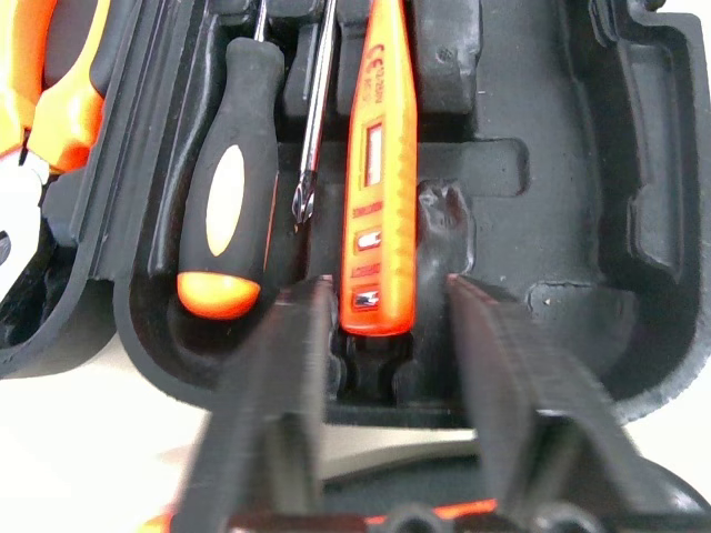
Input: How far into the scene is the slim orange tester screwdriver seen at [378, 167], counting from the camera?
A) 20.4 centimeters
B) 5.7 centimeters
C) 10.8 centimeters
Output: C
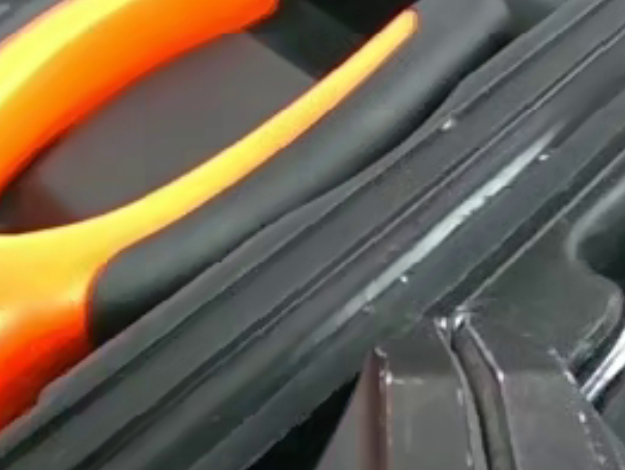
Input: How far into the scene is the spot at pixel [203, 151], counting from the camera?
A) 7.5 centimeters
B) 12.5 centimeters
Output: B
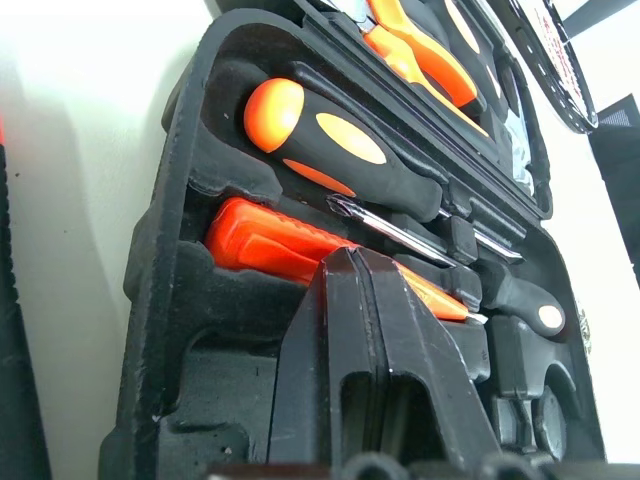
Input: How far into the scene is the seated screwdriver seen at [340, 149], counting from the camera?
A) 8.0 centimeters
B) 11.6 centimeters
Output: B
